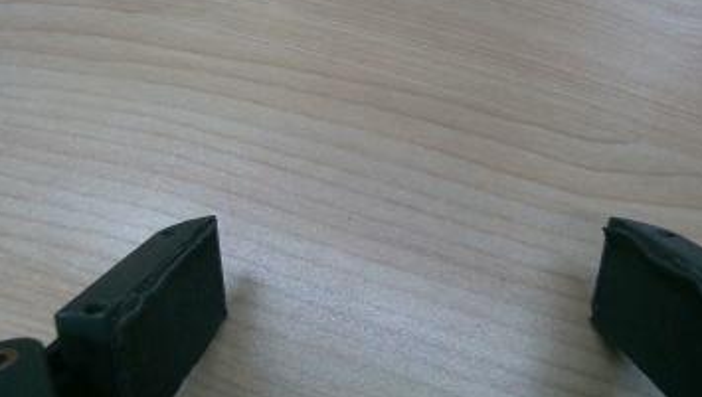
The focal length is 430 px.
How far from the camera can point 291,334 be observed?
0.322 ft

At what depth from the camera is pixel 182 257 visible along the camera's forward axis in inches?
2.84

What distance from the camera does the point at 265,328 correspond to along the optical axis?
0.325 feet

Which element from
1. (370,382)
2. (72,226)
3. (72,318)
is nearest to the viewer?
(72,318)

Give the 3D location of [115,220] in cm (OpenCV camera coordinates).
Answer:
(-6.1, 0.6, 11.4)

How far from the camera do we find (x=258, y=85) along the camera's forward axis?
13.3 centimetres

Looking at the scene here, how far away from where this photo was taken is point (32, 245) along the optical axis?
0.366 ft

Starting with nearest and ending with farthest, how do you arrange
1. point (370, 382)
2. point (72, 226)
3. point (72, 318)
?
point (72, 318), point (370, 382), point (72, 226)

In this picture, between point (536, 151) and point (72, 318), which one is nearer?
point (72, 318)

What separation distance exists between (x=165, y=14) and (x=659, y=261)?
0.158m

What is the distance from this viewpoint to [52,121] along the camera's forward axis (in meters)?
0.130

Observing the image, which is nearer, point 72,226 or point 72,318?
point 72,318

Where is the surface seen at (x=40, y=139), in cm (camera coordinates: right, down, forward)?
(-8.9, -1.7, 12.7)

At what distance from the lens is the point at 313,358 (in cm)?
9.5

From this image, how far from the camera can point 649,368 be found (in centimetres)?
6.9

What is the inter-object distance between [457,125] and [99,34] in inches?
4.76

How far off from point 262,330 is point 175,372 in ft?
0.100

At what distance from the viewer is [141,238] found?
0.112m

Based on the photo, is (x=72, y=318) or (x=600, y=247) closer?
(x=72, y=318)

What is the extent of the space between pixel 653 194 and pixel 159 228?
130mm

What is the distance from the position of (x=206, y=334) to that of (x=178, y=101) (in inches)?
3.07

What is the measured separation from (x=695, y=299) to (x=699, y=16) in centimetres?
12.9

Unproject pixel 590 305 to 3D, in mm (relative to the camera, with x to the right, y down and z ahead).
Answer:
(56, 25, 97)
